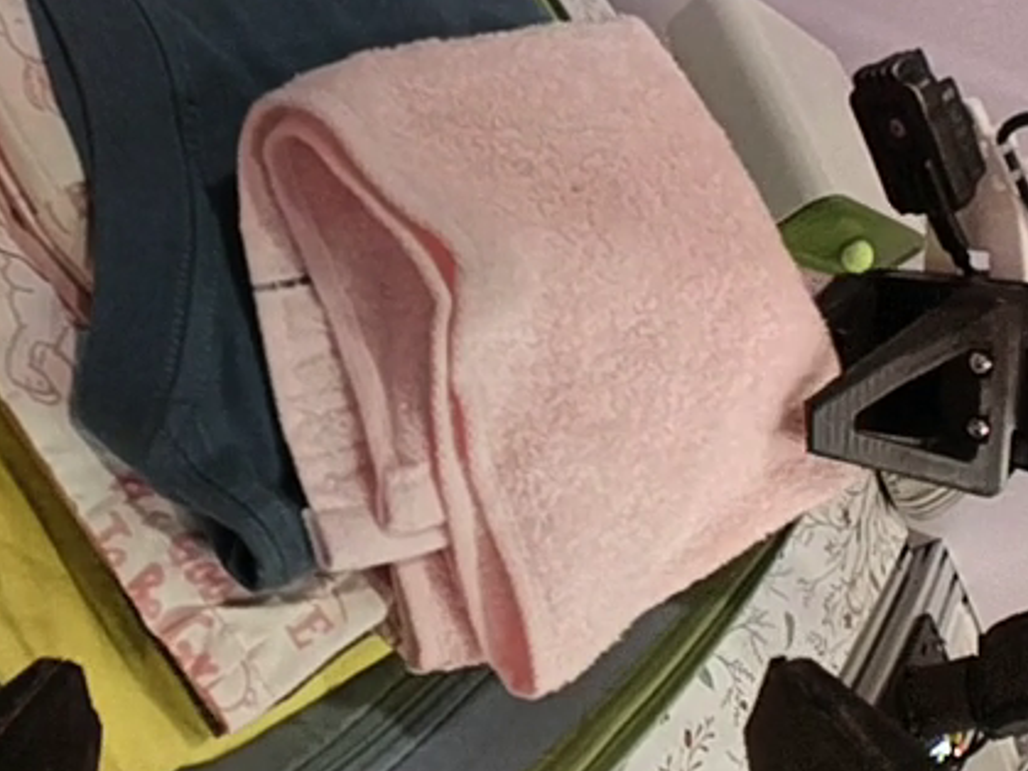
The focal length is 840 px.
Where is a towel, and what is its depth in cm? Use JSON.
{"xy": [545, 337], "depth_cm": 18.7}
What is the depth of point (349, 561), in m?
0.177
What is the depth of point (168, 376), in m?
0.181
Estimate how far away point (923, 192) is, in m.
0.237
